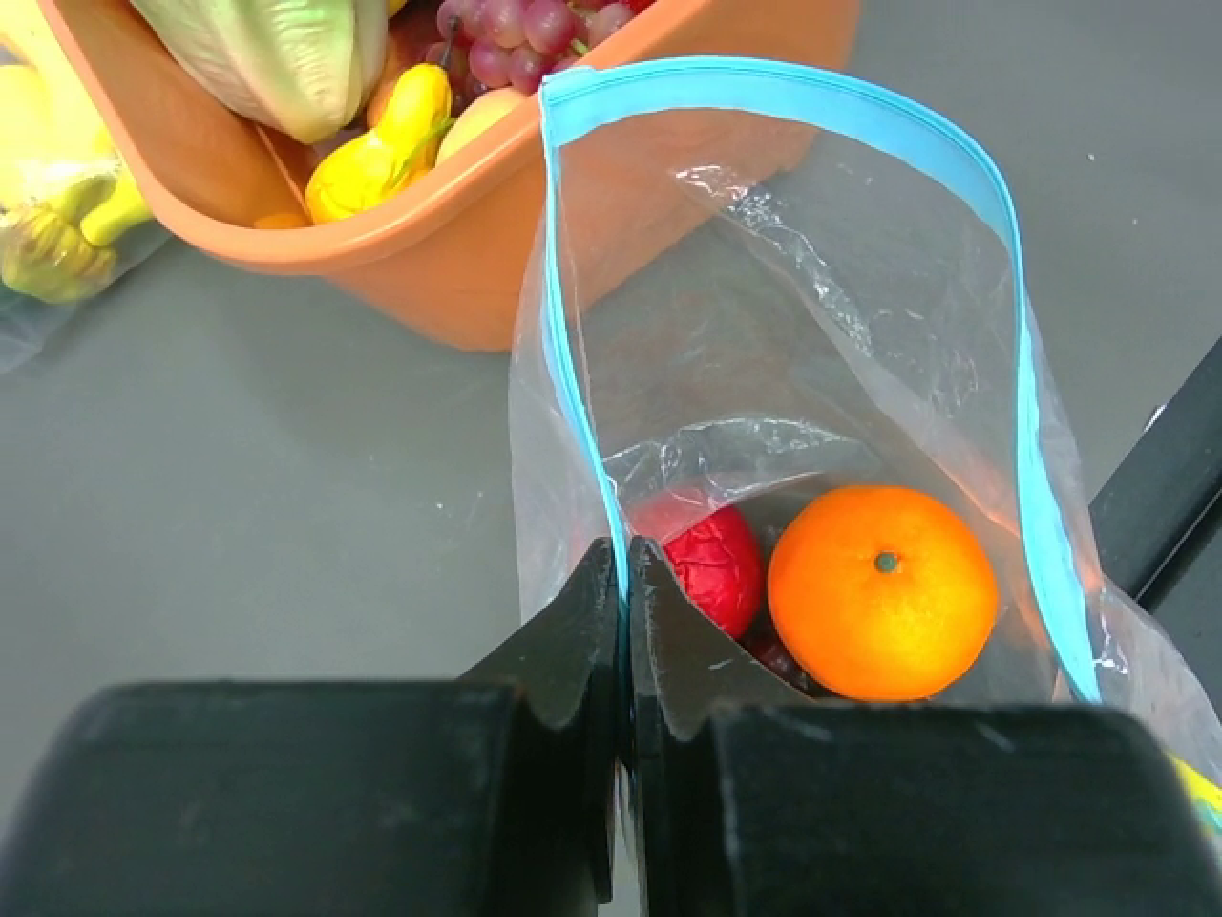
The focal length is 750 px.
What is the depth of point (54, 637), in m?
0.393
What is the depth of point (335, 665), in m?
0.358
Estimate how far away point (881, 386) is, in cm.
31.9
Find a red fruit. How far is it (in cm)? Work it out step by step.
Pixel: (715, 558)
Edge pixels: (699, 524), (749, 625)
Apparent size = √((749 − 699)² + (625 − 524)²) = 113 px
True size ≈ 4.2 cm
Depth = focal length × true size / apparent size = 750 × 4.2 / 113 = 27.9 cm
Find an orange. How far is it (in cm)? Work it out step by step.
Pixel: (881, 577)
Edge pixels: (768, 593), (997, 593)
Apparent size = 997 − 768 = 229 px
True size ≈ 7.4 cm
Depth = focal length × true size / apparent size = 750 × 7.4 / 229 = 24.2 cm
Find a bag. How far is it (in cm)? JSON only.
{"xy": [829, 335], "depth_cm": 32.8}
